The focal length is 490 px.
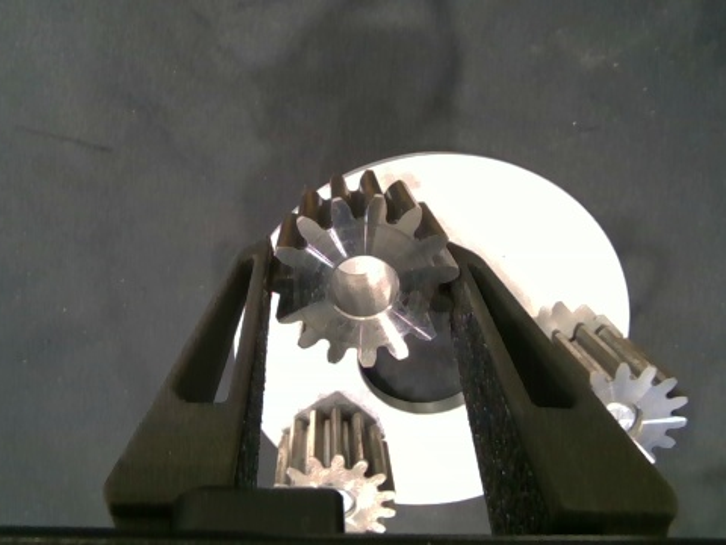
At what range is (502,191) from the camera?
158 mm

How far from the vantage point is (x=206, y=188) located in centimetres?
15.5

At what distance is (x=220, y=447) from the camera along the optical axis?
68 millimetres

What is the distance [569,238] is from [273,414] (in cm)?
11.9

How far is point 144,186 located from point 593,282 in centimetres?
15.2

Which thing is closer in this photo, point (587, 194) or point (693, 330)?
point (587, 194)

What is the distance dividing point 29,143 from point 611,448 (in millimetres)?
172

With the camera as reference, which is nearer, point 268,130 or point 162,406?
point 162,406

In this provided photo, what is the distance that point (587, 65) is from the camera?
0.154 metres

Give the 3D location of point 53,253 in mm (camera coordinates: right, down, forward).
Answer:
(-106, -7, 158)

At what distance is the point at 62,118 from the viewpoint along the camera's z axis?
0.144m

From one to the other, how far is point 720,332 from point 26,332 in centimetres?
25.3

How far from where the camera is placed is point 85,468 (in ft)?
0.621

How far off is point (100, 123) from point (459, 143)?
0.370 feet

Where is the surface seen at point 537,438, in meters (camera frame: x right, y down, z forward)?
(0.025, 0.024, 0.075)

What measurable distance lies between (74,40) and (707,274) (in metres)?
0.221

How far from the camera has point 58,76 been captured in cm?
14.0

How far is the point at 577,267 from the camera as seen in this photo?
17.0cm

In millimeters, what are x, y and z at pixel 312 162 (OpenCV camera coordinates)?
(-17, -35, 156)

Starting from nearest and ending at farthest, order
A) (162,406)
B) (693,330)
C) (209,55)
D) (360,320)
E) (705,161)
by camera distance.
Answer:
1. (162,406)
2. (360,320)
3. (209,55)
4. (705,161)
5. (693,330)

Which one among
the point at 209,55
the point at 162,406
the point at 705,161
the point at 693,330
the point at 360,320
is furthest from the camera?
the point at 693,330

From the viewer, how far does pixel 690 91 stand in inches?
6.29
